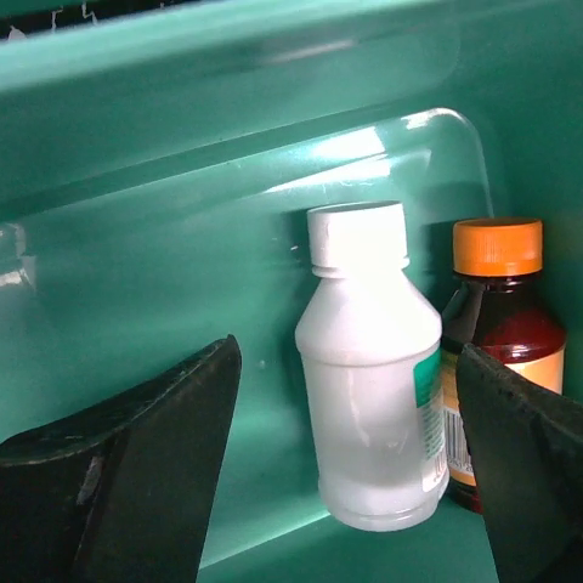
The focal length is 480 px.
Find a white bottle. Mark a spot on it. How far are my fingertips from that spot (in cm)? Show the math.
Where the fingertips would meet: pixel (344, 355), depth: about 14.9 cm
White bottle: pixel (368, 330), depth: about 13.5 cm
Forward = object depth - fingertip depth = 13.5 - 14.9 = -1.4 cm
Right of the fingertips: about 0.7 cm
Down from the fingertips: about -0.9 cm
Straight-line distance = sqrt(forward^2 + right^2 + down^2) = sqrt((-1.4)^2 + 0.7^2 + (-0.9)^2) = 1.8 cm
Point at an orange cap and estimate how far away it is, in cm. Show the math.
Location: (493, 248)
Edge pixels: (453, 247), (541, 247)
Size in pixels = 541 - 453 = 88 px
Real size: about 2.7 cm
Depth = focal length * real size / size in pixels = 480 * 2.7 / 88 = 14.7 cm
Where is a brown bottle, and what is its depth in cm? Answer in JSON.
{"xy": [496, 312], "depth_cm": 14.9}
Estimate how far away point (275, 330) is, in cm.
16.7
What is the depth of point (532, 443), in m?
0.09
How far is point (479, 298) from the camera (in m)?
0.15
